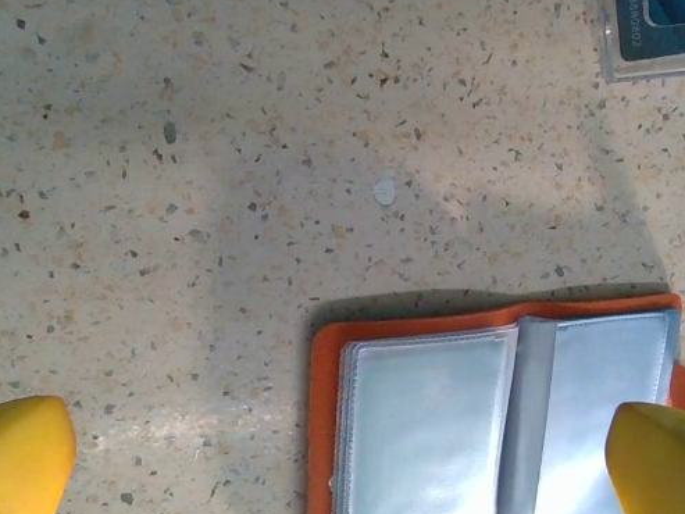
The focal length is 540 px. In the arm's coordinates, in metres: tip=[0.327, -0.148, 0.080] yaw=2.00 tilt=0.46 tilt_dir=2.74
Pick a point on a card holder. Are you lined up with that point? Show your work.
Card holder: pixel (498, 441)
Where the gripper would land: (257, 312)
Gap right in the picture ≈ 0.075 m
Gap up in the picture ≈ -0.048 m
Picture right, in the arm's axes = (cos(yaw), sin(yaw)) = (cos(2.00), sin(2.00)) = (-0.416, 0.909)
Picture up, in the arm's axes = (-sin(yaw), cos(yaw)) = (-0.909, -0.416)
Move = gap right × picture right + gap up × picture up = 0.075 × (-0.416, 0.909) + (-0.048) × (-0.909, -0.416) = (0.012, 0.088) m
Target = tip + move = (0.327, -0.148) + (0.012, 0.088) = (0.339, -0.060) m
Distance to move = √(0.012² + 0.088²) = 0.089 m
Lined up (within 0.02 m)? 0.089 ≥ 0.02, so no
